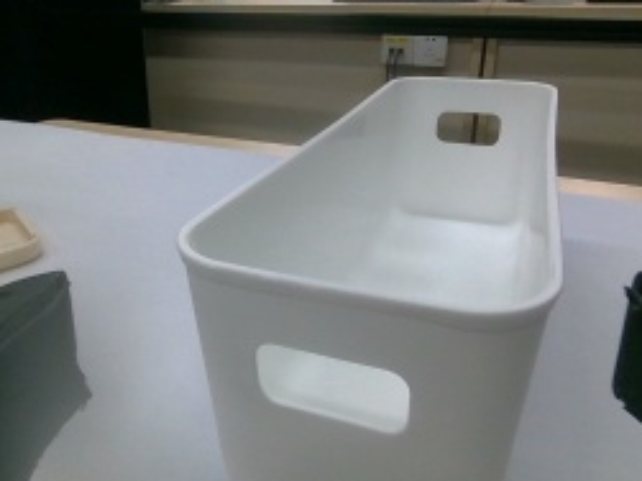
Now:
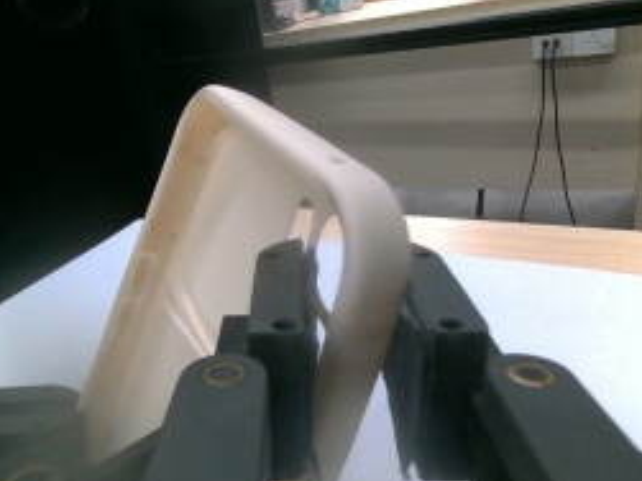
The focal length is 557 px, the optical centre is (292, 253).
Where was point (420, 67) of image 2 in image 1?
[288, 57]
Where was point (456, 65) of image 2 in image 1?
[318, 59]
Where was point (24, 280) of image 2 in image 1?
out of view
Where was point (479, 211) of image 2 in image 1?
hidden
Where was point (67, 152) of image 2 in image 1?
out of view
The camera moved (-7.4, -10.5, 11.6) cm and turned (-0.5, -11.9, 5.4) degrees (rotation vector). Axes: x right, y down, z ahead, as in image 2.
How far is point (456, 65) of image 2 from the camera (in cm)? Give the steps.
Same point in image 1: (318, 59)
Lens distortion: small
Corrected for the turn = (318, 59) rotated by (0.5, 11.9, -5.4) degrees = (417, 41)
Shift in x = 417 - 456 = -39 px
Pixels from centre = 417 - 292 = 125 px
Depth = (focal length * move right - pixels from centre * move ahead) / shift = (557 * (-7.4) - 125 * 11.6) / (-39) = (-4121.8 - 1450) / (-39) = -5571.8 / (-39) = 142.9 cm
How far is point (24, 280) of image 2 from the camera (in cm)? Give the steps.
Same point in image 1: out of view, so can't triangulate
Depth by eye ≈ 142.1 cm
